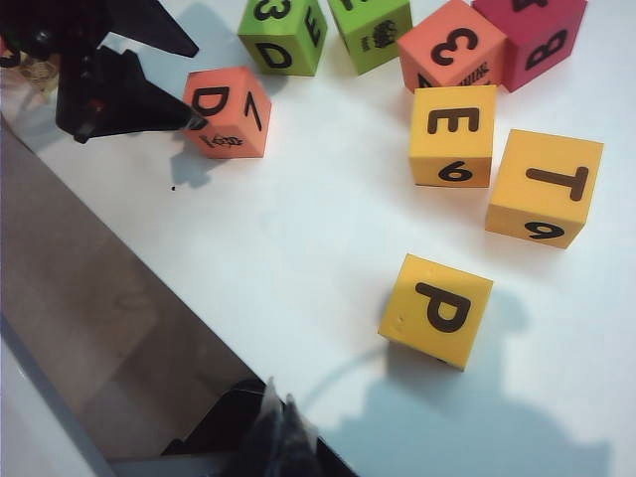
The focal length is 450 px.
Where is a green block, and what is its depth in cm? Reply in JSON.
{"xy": [281, 32], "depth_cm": 34.6}
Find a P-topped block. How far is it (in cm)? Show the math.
Position in the image: (435, 307)
Edges: (391, 296), (478, 326)
Span in pixels = sqrt((478 - 391)^2 + (326 - 296)^2) = 92 px
Actual span ≈ 5.0 cm
Distance = focal length * actual span / span in pixels = 450 * 5.0 / 92 = 24.5 cm
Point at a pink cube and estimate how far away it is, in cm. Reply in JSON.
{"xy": [540, 29], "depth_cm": 28.8}
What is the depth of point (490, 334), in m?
0.288
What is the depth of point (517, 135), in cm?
27.1
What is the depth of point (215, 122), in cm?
33.7
